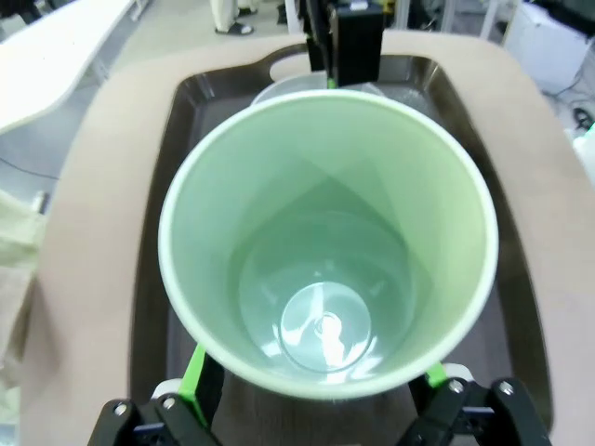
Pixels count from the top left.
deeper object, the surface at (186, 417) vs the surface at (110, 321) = surface at (110, 321)
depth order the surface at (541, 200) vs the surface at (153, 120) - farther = surface at (153, 120)
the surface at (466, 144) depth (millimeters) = 274
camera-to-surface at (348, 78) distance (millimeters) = 211
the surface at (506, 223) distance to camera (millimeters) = 228
